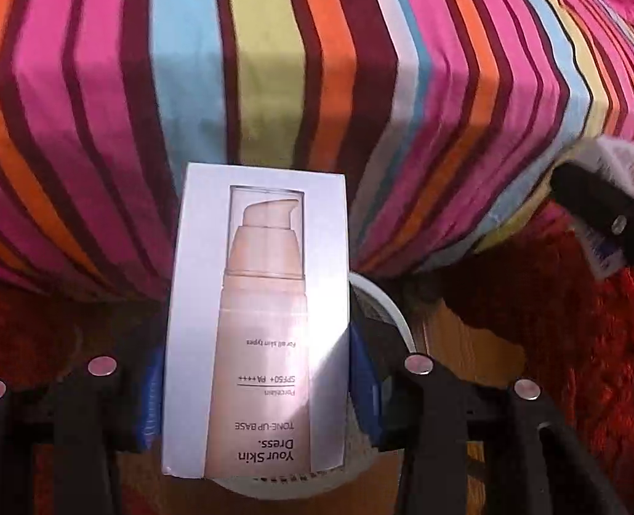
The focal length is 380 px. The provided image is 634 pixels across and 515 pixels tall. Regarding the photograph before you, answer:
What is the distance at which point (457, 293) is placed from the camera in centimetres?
51.7

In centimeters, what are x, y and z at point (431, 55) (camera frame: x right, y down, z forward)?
(6.3, -10.1, 17.0)

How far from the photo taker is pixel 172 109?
0.151 meters

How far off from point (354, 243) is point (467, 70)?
0.171 meters

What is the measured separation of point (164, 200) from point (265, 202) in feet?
0.422

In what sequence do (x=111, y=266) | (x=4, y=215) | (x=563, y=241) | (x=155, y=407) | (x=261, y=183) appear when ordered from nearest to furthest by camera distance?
(x=155, y=407) < (x=261, y=183) < (x=4, y=215) < (x=111, y=266) < (x=563, y=241)

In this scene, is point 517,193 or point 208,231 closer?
point 208,231

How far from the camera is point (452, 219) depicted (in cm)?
31.8

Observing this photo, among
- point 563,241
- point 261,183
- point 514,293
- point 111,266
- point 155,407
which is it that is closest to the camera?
point 155,407

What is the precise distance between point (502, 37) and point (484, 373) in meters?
0.642

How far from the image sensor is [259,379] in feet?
0.292

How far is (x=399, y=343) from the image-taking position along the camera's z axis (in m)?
0.093

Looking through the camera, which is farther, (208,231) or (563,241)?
(563,241)

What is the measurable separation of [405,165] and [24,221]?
0.806 feet

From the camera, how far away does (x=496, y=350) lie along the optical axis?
2.274 ft

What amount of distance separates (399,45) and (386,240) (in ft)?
0.609

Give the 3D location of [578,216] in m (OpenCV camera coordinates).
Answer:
(0.091, -0.010, 0.107)

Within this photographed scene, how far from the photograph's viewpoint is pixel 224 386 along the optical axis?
87mm

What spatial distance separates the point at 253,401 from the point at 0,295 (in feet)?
1.068

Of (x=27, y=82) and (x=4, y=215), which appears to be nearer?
(x=27, y=82)

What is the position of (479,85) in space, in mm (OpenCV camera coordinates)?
(96, -93, 185)

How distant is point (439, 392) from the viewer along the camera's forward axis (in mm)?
74

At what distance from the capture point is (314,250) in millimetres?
101
